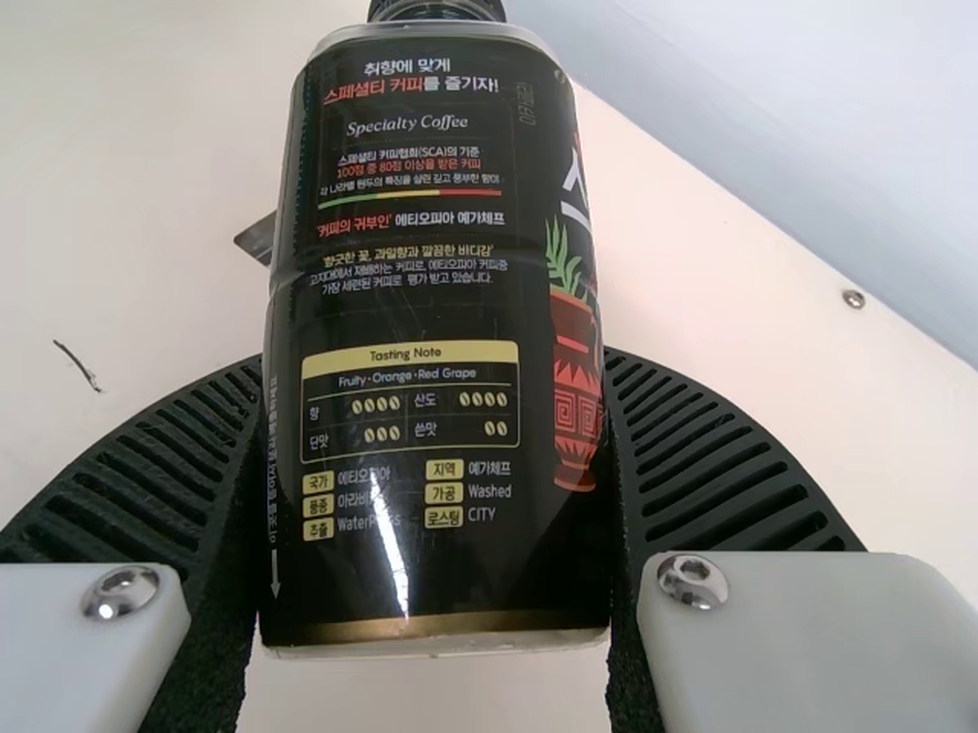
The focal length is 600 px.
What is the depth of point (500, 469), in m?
0.08
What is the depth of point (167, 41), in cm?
26.7
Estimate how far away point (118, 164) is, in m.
0.22
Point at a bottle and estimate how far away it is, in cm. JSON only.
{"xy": [436, 336], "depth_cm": 8.7}
